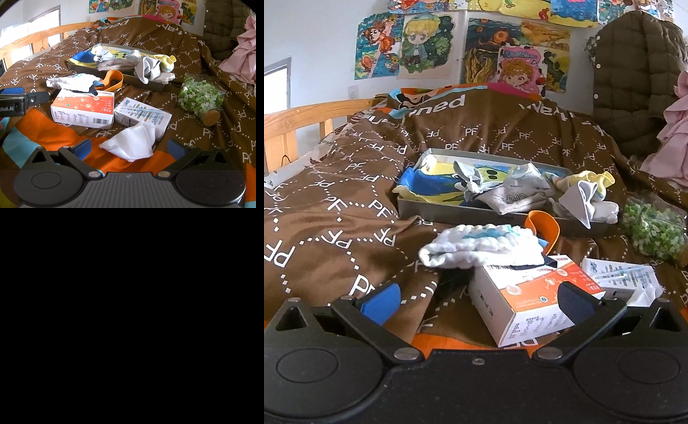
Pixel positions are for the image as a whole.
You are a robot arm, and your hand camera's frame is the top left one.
Find the distance between pixel [56, 40] and the box at [83, 108]. No need to be exact.

About 153 centimetres.

How far apart, point to point, are the white cloth at [132, 144] and the tray at [152, 85]? No need to be exact.

About 20 centimetres.

Is it the tray at [152, 85] or pixel [190, 99] that's farther from the camera?

The tray at [152, 85].

depth from camera for the white cloth at [132, 144]
No need to be exact.

About 18 centimetres.

Please report the distance between the lens and the box at [83, 108]. No need to be exact.

About 21 centimetres.

Camera-to-pixel [91, 117] range? No need to be exact.

About 22 centimetres.

Which is farther from the spot the photo was taken from, pixel [141, 168] or pixel [146, 80]?

Pixel [146, 80].

I want to know how far pixel [190, 97] is from the camera. No need to be exact.

About 26 centimetres.

